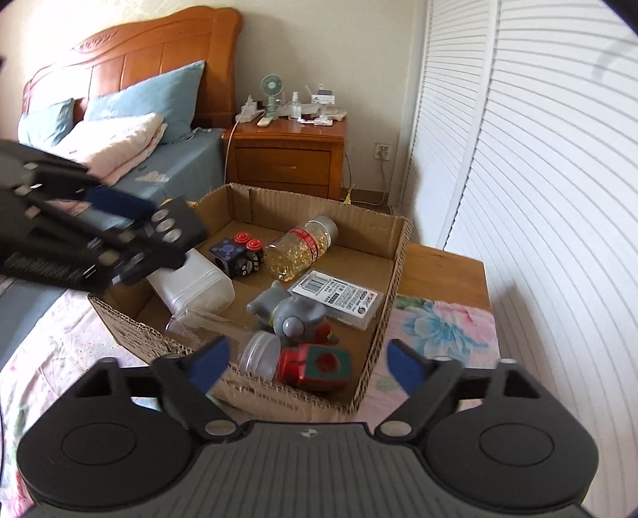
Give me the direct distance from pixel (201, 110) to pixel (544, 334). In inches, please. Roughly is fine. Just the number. 55
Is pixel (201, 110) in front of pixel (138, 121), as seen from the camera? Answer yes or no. No.
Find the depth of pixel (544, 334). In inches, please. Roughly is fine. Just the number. 12
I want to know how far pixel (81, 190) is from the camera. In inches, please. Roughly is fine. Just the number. 6
